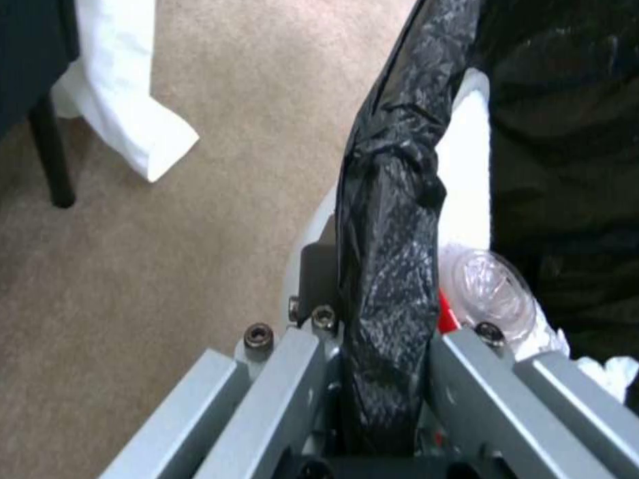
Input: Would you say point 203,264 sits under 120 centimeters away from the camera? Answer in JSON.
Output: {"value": true}
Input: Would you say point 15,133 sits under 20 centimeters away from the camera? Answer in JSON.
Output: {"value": false}
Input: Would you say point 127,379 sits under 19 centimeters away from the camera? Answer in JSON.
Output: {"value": false}
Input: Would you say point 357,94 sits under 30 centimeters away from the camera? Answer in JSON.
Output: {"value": false}
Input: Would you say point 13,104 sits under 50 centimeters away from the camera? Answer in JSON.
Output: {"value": true}
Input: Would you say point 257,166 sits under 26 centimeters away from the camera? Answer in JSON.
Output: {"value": false}
